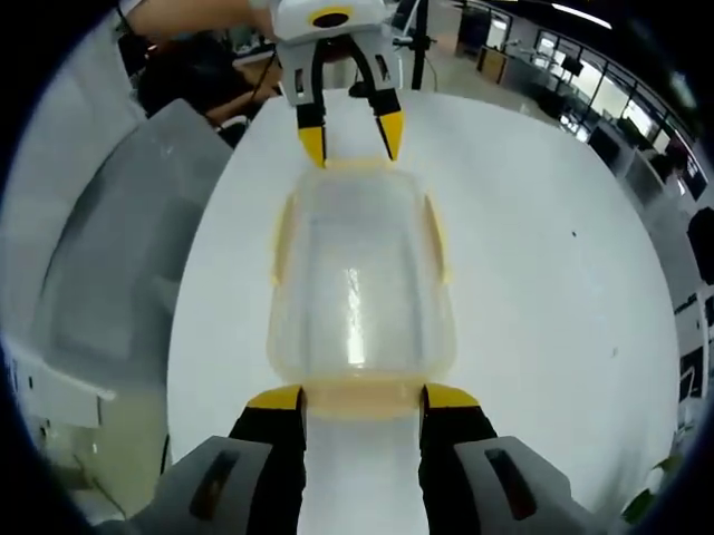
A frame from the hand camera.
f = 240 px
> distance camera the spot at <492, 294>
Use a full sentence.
Relative to the camera, the spot at <492, 294> sits at a depth of 0.229 m.
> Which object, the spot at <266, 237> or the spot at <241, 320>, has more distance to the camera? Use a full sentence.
Of the spot at <266, 237> and the spot at <241, 320>, the one sitting further away is the spot at <266, 237>.
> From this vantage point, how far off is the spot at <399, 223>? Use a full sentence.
The z-distance from the camera to the spot at <399, 223> is 0.246 m.
